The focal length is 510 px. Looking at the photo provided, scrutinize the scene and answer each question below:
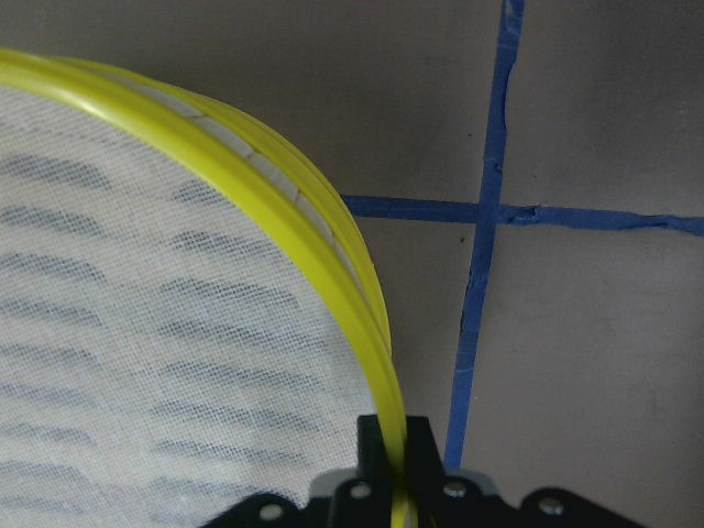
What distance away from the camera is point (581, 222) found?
0.829ft

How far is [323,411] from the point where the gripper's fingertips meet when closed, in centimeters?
2.4

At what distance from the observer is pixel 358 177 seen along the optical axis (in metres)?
0.240

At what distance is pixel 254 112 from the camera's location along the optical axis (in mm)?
230

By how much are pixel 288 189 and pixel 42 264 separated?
0.082 meters

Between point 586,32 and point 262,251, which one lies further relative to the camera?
point 586,32

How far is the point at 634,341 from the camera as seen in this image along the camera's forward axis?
271 millimetres

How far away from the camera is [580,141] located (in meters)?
0.242

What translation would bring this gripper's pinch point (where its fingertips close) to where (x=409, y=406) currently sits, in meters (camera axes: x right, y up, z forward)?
(0.018, -0.018, 0.112)

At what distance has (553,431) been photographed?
28.2cm

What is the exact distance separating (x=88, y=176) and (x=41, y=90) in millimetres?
36

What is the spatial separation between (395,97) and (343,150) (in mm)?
33

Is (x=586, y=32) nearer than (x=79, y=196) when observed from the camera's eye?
No

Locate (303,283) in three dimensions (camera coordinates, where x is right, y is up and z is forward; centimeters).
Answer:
(-1.5, -0.6, 15.2)

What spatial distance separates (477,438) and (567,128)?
0.549ft

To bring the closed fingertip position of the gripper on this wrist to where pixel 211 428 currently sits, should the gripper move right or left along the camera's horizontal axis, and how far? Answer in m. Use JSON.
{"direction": "left", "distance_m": 0.059}

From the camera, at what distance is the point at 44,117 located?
13.5 centimetres

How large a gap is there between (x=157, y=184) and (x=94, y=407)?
80 mm

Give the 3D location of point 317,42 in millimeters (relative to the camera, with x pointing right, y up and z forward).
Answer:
(-16, 97, 224)

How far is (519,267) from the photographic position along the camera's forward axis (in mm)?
256

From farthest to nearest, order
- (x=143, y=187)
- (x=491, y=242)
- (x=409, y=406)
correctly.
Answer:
(x=409, y=406) → (x=491, y=242) → (x=143, y=187)

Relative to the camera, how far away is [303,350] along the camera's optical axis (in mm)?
159

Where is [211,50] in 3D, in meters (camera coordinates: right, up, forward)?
(-0.062, 0.093, 0.223)

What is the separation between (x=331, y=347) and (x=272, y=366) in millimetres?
21

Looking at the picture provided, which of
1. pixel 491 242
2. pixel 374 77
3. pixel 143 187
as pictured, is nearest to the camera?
pixel 143 187

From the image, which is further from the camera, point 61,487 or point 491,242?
point 491,242

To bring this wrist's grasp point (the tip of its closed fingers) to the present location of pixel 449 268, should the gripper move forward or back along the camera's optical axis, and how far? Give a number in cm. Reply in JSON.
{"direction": "forward", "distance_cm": 9.4}
